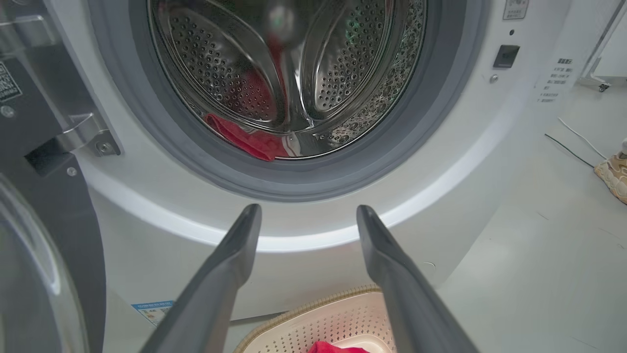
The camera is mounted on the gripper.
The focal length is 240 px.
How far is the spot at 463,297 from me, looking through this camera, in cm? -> That's 53.1 centimeters.
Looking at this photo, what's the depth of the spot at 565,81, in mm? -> Close to 223 millimeters.
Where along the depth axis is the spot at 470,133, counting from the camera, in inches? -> Around 10.4 inches.
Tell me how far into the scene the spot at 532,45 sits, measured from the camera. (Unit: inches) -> Its depth is about 8.1 inches.
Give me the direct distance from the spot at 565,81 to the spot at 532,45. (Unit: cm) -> Close to 5.7 centimeters.
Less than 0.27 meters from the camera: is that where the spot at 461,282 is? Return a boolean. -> False
